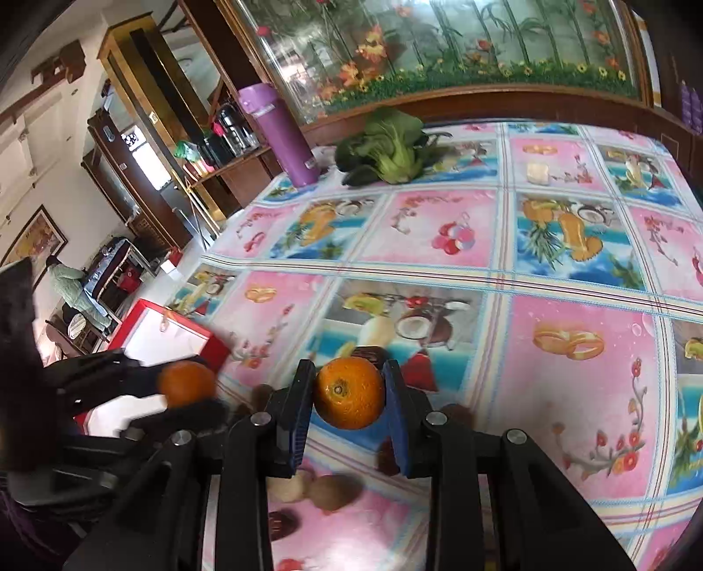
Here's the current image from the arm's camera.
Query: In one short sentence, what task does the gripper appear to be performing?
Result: The gripper appears to be grasping a small orange fruit above the table.
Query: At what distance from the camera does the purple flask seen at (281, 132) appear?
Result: 40.3 cm.
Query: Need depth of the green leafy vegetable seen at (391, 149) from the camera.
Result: The camera is 30.1 cm from the green leafy vegetable seen at (391, 149).
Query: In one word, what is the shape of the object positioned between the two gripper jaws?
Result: Round
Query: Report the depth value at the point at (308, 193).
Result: About 43.3 cm from the camera.
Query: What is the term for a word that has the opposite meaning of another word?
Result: An antonym
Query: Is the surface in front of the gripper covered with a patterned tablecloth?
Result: Yes, it is.
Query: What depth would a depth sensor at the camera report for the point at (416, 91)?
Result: Maybe 91.1 cm.
